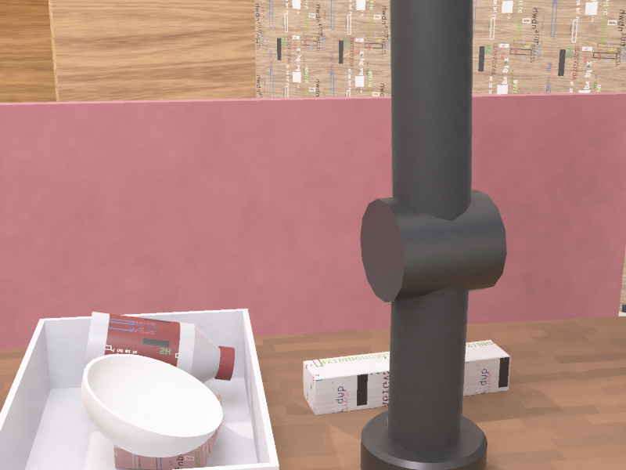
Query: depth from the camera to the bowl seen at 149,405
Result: approx. 73.9 centimeters
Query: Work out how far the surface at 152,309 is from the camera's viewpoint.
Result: approx. 113.6 centimeters
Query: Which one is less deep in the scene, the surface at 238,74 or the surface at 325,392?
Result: the surface at 325,392
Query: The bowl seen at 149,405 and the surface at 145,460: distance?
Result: approx. 4.5 centimeters
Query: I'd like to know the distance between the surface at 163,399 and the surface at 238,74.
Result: approx. 104.4 centimeters
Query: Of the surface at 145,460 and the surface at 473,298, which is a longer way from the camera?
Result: the surface at 473,298
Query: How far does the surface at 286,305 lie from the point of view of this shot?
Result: approx. 116.1 centimeters
